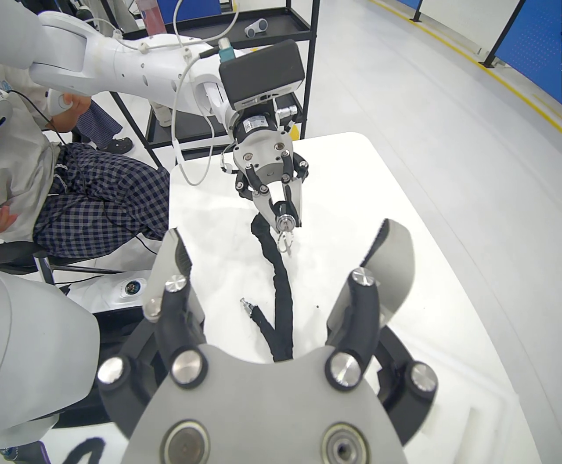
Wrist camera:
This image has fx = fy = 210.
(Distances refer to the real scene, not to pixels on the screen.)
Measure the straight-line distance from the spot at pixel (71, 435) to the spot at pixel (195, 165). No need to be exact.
827 mm.

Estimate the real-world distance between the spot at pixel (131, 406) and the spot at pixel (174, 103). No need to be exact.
373 mm.

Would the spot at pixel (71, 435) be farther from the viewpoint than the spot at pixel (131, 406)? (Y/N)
Y.

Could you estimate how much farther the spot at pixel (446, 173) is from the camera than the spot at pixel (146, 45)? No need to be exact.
1087 mm.

